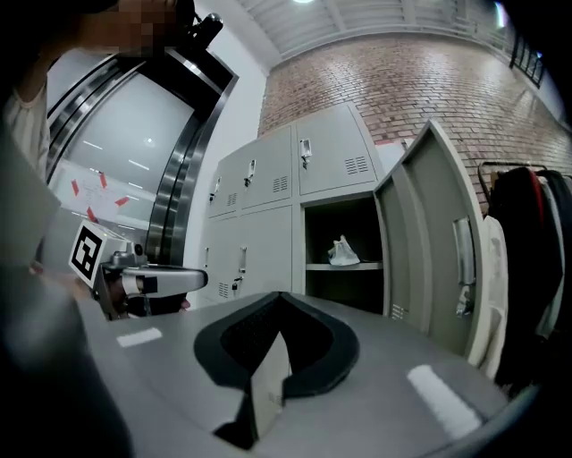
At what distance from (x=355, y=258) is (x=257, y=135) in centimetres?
158.2

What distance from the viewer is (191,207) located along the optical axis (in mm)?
696

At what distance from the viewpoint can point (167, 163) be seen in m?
0.708

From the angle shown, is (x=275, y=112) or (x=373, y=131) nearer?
(x=373, y=131)

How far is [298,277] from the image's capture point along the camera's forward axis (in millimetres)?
411

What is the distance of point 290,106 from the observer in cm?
123.2

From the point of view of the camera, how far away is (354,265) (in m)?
0.384

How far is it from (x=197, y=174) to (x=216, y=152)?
0.266 m

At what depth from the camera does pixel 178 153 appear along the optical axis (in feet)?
2.502

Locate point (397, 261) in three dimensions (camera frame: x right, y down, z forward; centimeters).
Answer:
(26.8, 8.5, 26.7)

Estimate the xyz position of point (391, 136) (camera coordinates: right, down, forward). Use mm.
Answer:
(762, -654, 725)

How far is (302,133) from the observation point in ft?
1.770

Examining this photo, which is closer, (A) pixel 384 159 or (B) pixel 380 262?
(B) pixel 380 262

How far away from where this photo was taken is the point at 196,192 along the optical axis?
726mm

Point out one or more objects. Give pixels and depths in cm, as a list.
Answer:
- bag (344, 252): 38.8 cm

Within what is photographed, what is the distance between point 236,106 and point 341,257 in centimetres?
164.4

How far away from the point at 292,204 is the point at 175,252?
0.645m

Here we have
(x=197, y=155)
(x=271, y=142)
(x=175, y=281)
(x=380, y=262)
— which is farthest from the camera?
(x=197, y=155)
